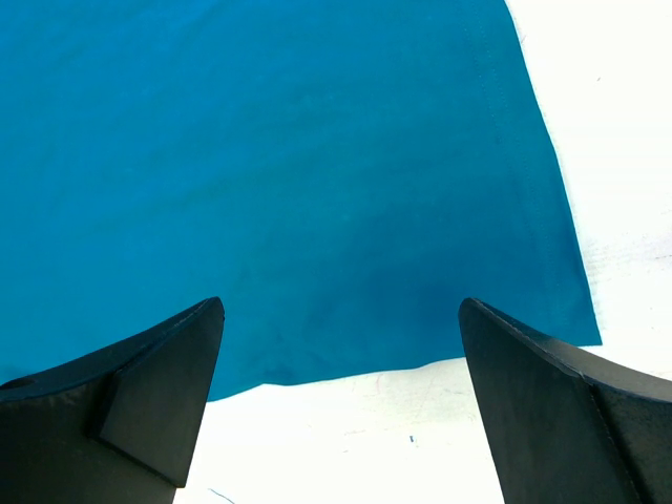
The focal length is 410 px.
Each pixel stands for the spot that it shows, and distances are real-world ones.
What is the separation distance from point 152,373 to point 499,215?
0.173 metres

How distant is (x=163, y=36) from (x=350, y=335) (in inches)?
7.73

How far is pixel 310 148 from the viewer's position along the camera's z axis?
221 millimetres

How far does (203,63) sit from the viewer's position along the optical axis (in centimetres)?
22.4

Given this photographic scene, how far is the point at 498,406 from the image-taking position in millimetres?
113

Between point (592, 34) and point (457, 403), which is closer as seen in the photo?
point (592, 34)

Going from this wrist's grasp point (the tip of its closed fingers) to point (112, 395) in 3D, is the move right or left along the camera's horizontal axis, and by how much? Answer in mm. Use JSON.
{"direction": "left", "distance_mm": 43}

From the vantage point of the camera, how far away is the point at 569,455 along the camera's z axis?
0.077 metres

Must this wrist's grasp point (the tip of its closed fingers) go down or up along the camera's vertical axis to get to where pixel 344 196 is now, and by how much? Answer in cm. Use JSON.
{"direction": "up", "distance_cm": 5.1}

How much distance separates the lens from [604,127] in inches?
7.52

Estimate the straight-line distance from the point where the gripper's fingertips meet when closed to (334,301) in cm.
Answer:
8.4

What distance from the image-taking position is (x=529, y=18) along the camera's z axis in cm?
19.0

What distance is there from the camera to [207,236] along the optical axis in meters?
0.242

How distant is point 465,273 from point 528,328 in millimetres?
106

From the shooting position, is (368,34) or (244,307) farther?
(244,307)

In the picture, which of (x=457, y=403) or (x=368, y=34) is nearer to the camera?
(x=368, y=34)

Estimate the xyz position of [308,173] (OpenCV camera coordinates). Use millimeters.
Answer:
(-20, -46, 223)

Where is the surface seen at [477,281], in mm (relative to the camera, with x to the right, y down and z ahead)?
(69, 12, 215)

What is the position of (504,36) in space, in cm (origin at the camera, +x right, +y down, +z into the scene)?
(7.5, -10.5, 19.3)

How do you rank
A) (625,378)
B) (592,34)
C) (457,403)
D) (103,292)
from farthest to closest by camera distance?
(103,292)
(457,403)
(592,34)
(625,378)

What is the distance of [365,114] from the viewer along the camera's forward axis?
0.212 m

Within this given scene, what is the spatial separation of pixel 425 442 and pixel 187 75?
0.811ft

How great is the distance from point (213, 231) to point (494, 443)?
18.5cm

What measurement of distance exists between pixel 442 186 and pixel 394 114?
0.044 m

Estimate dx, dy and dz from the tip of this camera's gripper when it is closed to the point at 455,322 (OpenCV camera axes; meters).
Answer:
(0.061, 0.016, 0.071)

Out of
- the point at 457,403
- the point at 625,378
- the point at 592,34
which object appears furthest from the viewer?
the point at 457,403

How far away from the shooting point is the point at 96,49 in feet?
0.773
